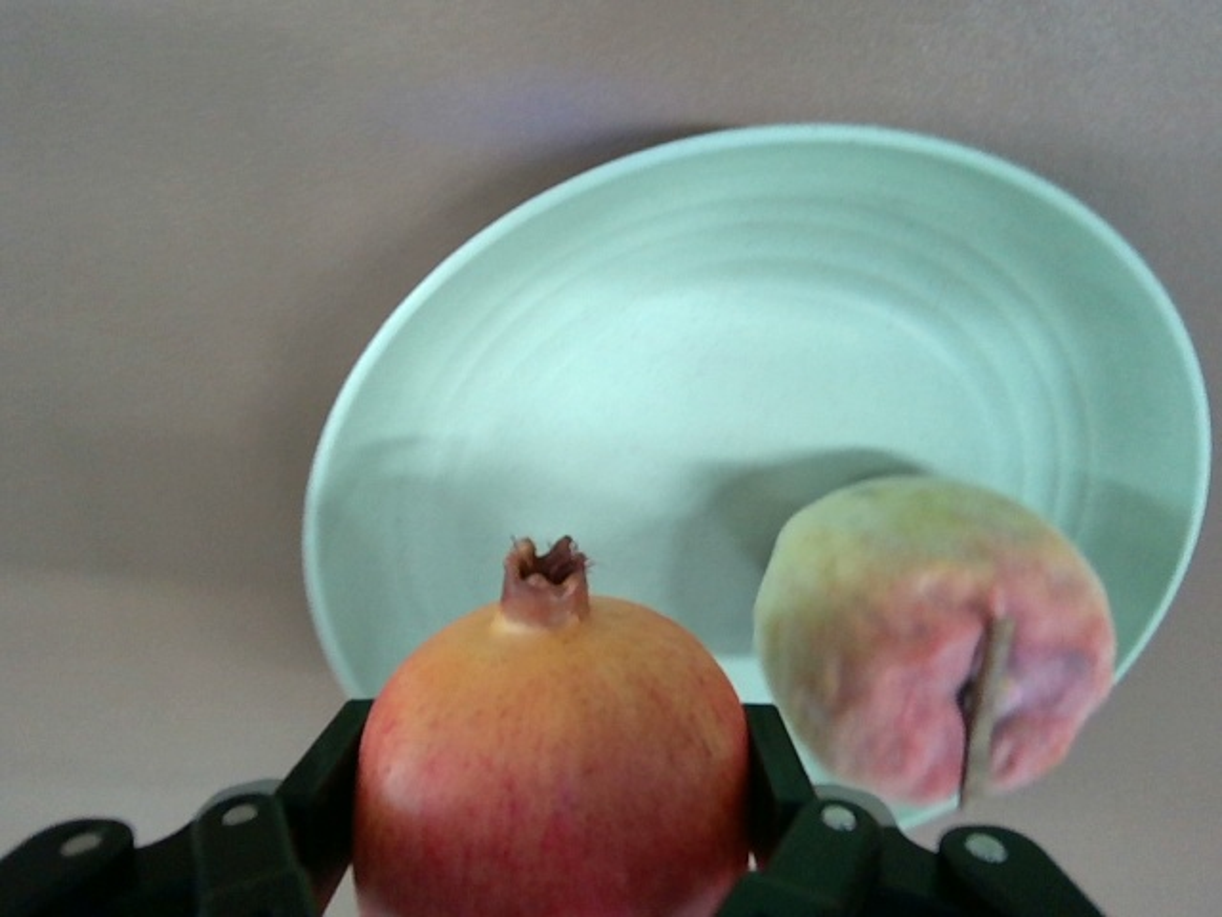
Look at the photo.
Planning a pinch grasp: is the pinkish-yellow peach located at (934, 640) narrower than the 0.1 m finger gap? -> yes
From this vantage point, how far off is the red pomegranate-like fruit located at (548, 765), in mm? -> 110 mm
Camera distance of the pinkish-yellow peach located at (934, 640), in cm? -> 15.1 cm
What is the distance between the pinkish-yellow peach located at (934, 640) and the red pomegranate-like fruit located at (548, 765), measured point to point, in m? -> 0.086 m
